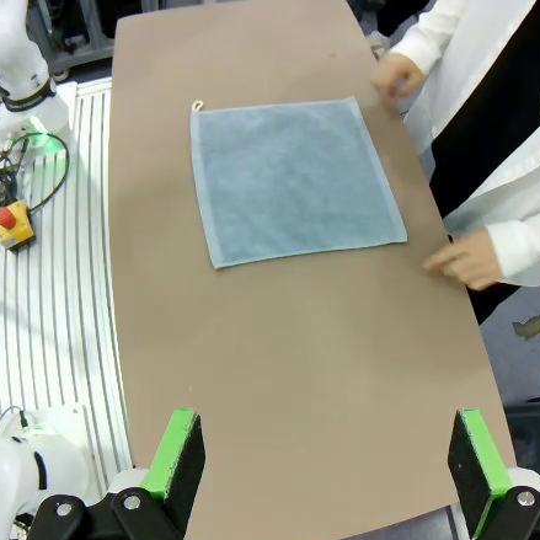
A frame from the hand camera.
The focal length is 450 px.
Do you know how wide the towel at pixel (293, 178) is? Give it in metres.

0.35 metres

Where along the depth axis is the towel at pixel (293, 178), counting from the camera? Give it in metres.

0.79 metres

